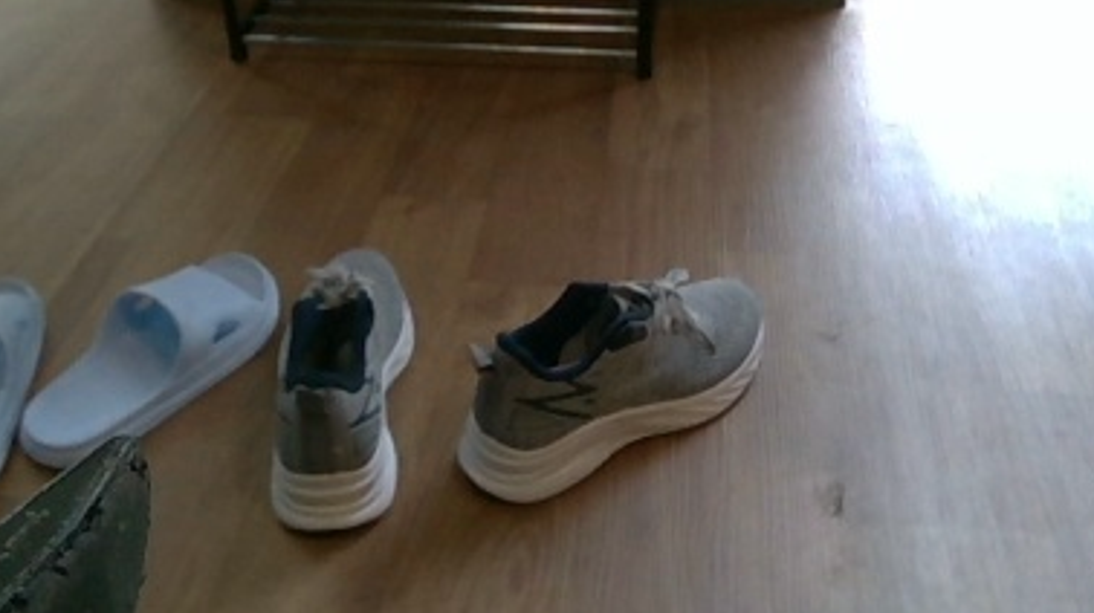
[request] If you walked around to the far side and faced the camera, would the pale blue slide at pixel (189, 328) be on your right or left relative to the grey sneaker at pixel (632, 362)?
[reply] Right
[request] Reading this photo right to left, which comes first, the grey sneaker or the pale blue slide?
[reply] The grey sneaker
